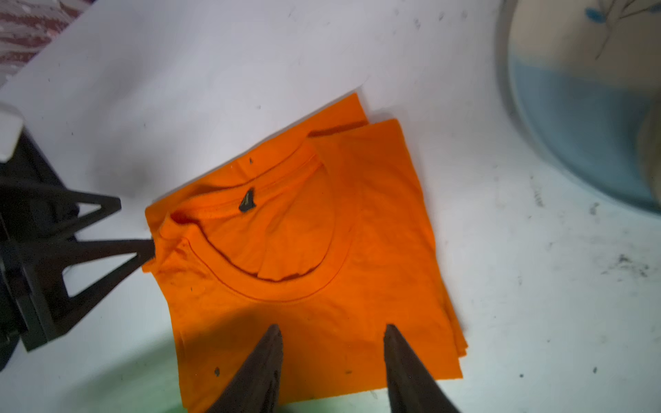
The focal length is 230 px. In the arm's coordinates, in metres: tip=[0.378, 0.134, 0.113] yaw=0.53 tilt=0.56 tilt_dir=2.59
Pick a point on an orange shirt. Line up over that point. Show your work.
Orange shirt: at (321, 268)
Going straight down, the gripper lands at: (364, 275)
Gap right in the picture ≈ -0.037 m
Gap up in the picture ≈ 0.003 m
Picture right, in the arm's axes = (cos(yaw), sin(yaw)) = (cos(0.53), sin(0.53)) = (0.863, 0.506)
Picture up, in the arm's axes = (-sin(yaw), cos(yaw)) = (-0.506, 0.863)
Move = gap right × picture right + gap up × picture up = -0.037 × (0.863, 0.506) + 0.003 × (-0.506, 0.863) = (-0.033, -0.016) m
Target = tip + move = (0.378, 0.134) + (-0.033, -0.016) = (0.345, 0.118) m
Distance to move = √((-0.033)² + (-0.016)²) = 0.037 m
Already lined up (within 0.02 m)? 0.037 ≥ 0.02, so no
